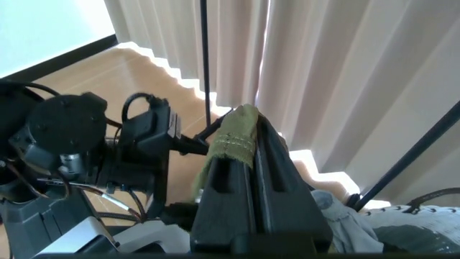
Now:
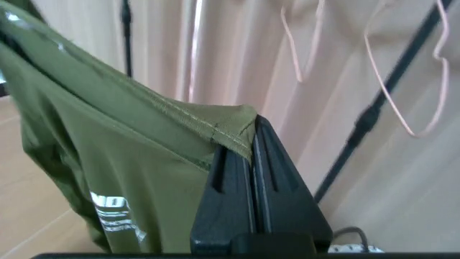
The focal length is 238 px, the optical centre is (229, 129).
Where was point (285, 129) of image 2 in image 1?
[379, 76]
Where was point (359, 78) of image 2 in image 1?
out of view
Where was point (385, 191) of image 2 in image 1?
out of view
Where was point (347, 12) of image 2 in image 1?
out of view
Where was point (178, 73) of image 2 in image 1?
[257, 15]
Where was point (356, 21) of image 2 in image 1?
out of view
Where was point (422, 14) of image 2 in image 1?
out of view
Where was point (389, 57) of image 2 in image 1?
out of view
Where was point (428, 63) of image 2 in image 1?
out of view
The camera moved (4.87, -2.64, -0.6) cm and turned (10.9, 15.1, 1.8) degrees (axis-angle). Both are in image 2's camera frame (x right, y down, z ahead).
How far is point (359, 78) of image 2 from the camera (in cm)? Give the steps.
In image 1: out of view, so can't triangulate
Depth ≈ 62.8 cm
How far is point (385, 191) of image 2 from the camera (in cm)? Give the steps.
In image 1: out of view, so can't triangulate
Depth ≈ 80.5 cm
